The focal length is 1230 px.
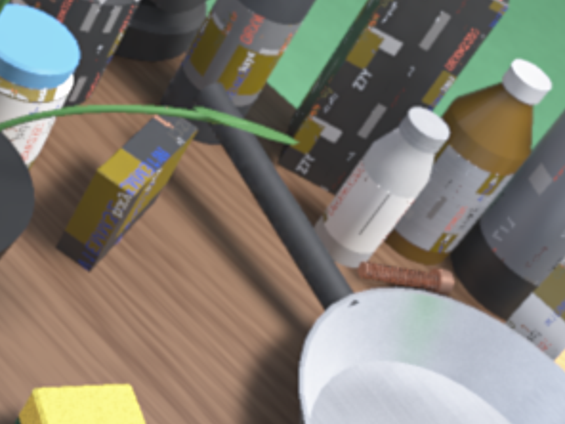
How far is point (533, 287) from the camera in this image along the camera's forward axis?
0.892 metres

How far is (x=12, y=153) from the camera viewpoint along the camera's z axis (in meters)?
0.612

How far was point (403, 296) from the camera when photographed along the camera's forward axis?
2.633 ft

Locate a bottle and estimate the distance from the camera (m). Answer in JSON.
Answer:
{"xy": [470, 163], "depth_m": 0.854}

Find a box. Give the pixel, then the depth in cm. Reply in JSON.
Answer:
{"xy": [125, 190], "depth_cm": 70.1}

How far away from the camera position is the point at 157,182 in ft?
2.498

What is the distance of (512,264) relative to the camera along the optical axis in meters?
0.888

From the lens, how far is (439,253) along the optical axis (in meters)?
0.910

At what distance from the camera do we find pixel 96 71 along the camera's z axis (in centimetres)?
82.4

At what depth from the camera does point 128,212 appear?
0.729m

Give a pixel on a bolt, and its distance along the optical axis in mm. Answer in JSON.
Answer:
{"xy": [409, 277], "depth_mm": 873}
